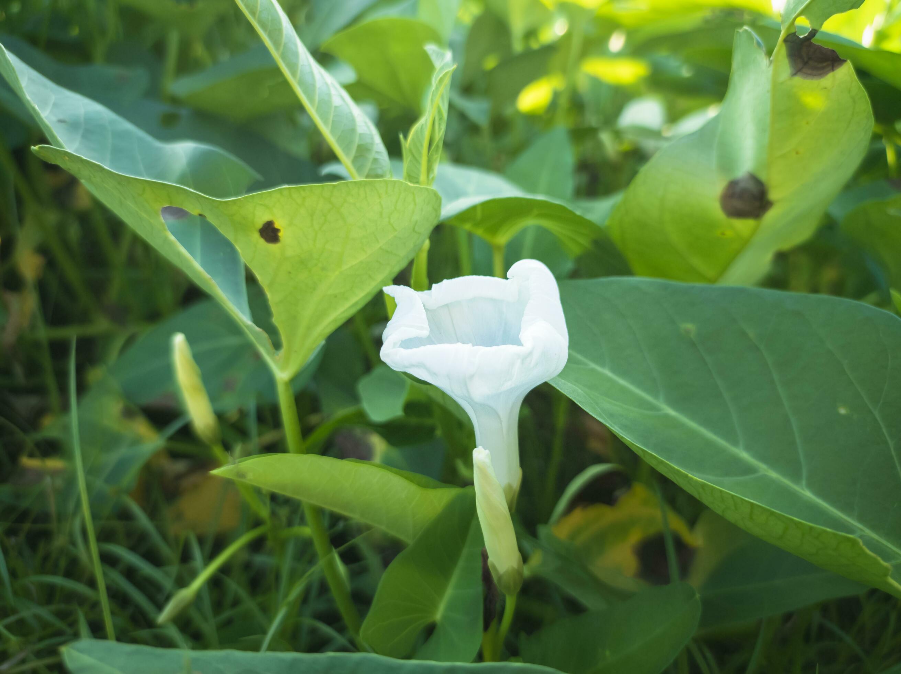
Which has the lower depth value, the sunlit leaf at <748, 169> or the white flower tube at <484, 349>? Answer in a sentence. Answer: Looking at the sunlit leaf at <748, 169> and the white flower tube at <484, 349>, what sits nearer the lens is the white flower tube.
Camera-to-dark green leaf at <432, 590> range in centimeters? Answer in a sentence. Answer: The dark green leaf at <432, 590> sits 25.1 centimetres from the camera.
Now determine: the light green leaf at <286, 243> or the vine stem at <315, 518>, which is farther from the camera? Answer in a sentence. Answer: Seen from the camera, of the light green leaf at <286, 243> and the vine stem at <315, 518> the further one is the vine stem.
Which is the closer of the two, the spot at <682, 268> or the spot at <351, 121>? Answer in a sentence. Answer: For the spot at <682, 268> versus the spot at <351, 121>, closer to the camera is the spot at <351, 121>.
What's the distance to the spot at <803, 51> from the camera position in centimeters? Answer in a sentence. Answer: Looking through the camera, the spot at <803, 51> is about 26.0 centimetres away.
